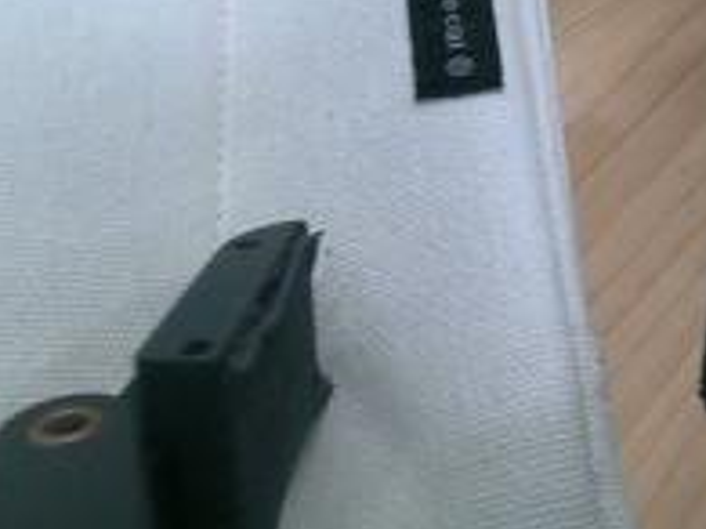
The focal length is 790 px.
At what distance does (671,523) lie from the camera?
0.134m

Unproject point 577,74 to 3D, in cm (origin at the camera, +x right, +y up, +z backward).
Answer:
(5.5, 4.6, -18.7)

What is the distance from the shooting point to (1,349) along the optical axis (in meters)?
0.121

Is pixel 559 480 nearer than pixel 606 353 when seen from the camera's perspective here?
Yes

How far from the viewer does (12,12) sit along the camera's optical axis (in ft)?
0.532

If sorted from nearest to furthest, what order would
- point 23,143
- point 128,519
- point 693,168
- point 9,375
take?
point 128,519
point 9,375
point 23,143
point 693,168

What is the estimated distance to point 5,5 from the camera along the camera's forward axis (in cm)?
16.4

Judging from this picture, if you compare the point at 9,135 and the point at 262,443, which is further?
the point at 9,135

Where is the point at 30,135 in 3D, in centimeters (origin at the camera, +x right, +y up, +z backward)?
(-5.4, 2.2, -14.5)

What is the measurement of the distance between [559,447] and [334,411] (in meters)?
0.029

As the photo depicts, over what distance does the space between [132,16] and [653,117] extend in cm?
11.6

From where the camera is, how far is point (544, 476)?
0.084 m

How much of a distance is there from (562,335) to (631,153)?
10.0 cm

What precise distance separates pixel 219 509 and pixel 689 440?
10.1 centimetres

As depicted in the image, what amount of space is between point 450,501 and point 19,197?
0.090m

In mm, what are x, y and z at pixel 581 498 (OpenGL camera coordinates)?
(25, -25, -82)

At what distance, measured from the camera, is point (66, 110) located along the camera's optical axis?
0.147 m

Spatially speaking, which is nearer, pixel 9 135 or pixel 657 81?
pixel 9 135

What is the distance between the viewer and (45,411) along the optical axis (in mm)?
78

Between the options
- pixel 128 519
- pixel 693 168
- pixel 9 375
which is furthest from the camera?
pixel 693 168

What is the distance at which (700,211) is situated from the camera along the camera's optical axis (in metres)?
0.169

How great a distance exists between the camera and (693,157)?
176mm

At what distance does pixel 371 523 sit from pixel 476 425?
0.055 feet
